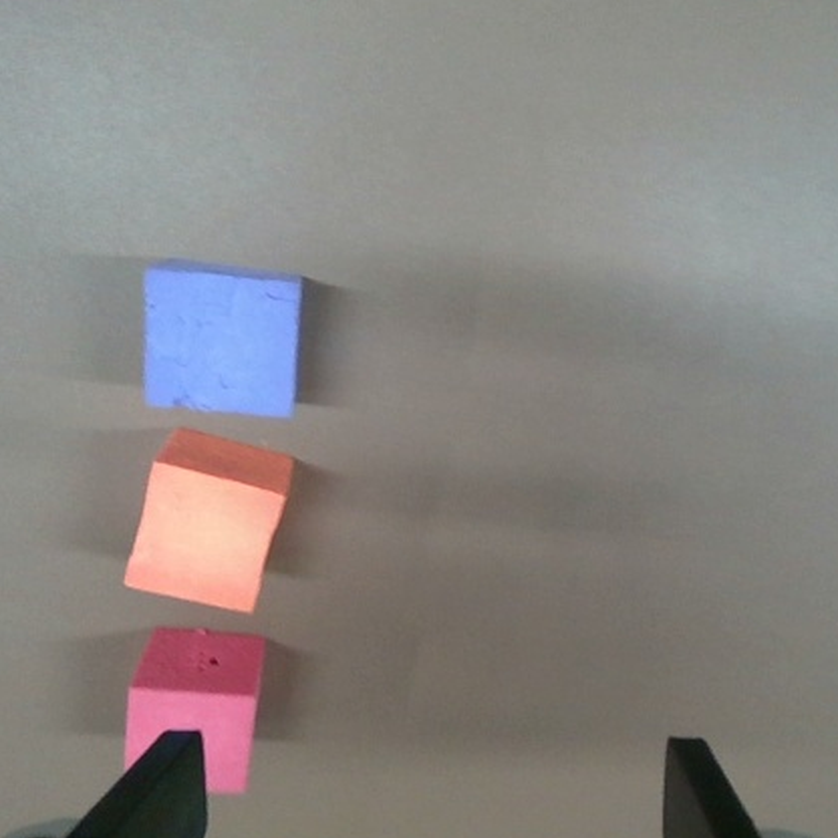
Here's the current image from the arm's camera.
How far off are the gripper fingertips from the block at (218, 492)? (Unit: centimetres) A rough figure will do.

23 cm

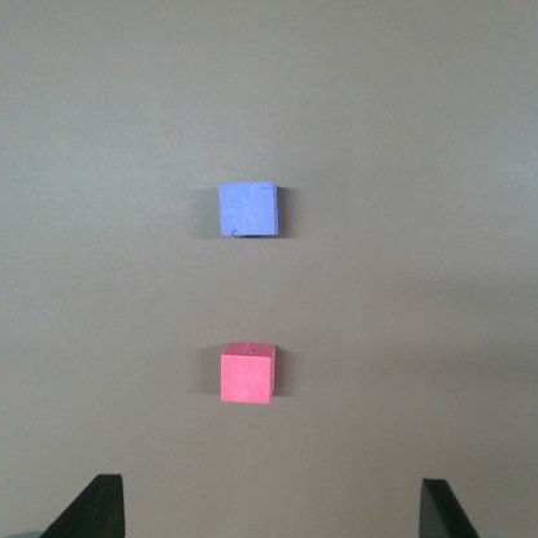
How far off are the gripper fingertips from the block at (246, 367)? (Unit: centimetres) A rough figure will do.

44 cm

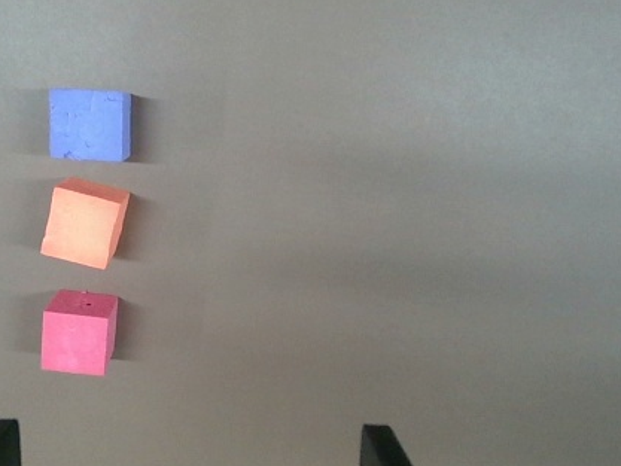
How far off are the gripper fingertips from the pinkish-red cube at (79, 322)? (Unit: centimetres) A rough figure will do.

39 cm

